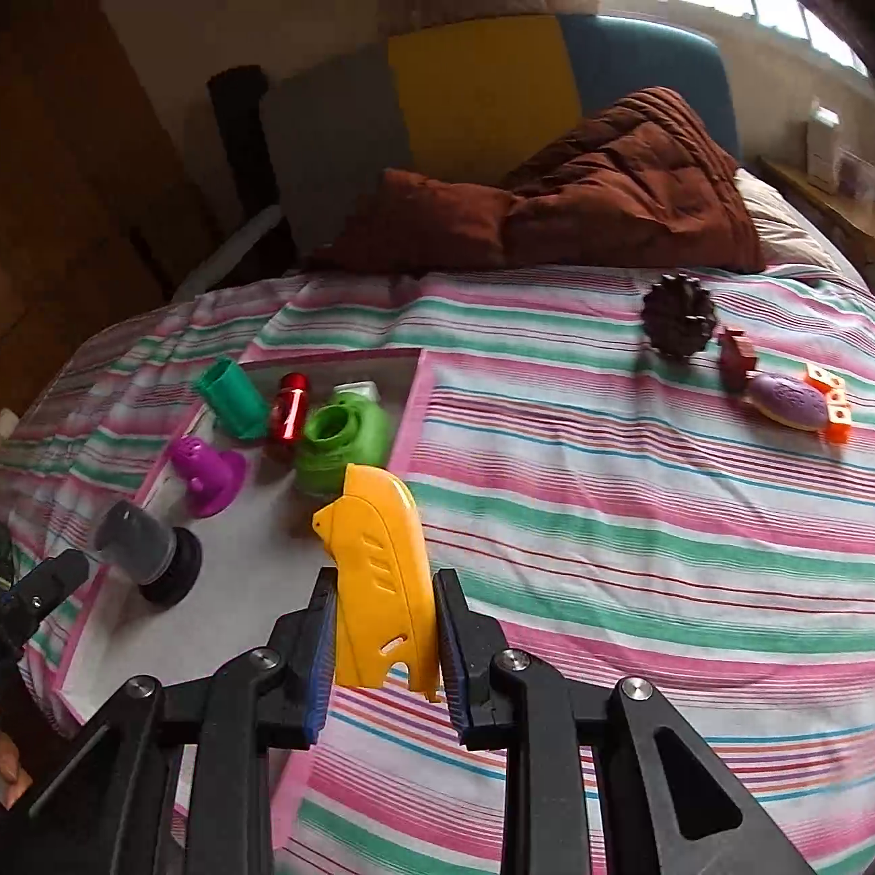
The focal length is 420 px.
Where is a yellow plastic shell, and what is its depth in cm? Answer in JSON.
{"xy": [382, 573], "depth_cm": 11.2}
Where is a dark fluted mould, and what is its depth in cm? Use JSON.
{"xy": [678, 323], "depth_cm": 21.5}
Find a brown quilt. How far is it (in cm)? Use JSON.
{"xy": [591, 195], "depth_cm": 29.2}
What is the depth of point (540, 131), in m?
0.584
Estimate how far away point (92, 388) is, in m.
0.499
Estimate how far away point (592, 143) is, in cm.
37.3
